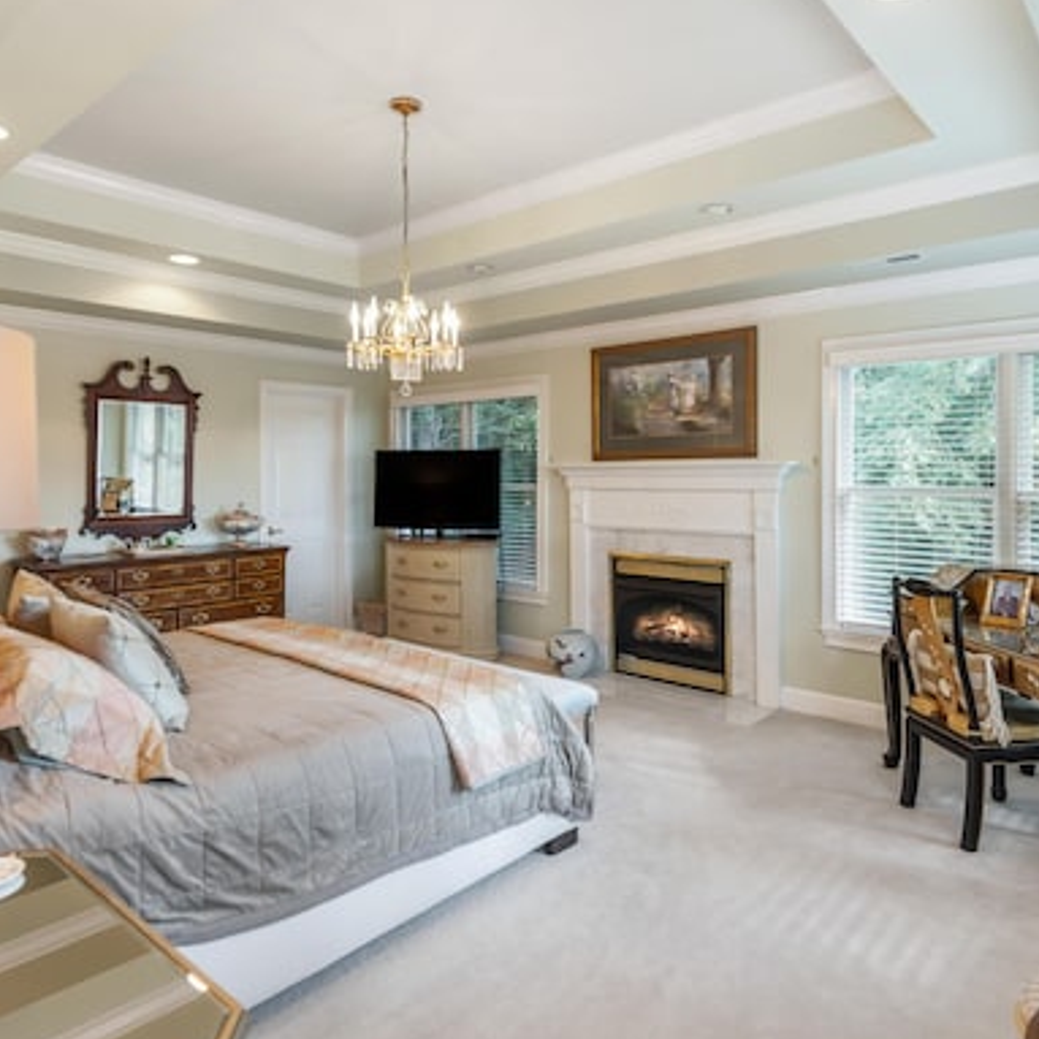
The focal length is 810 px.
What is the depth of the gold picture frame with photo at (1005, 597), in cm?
361.1
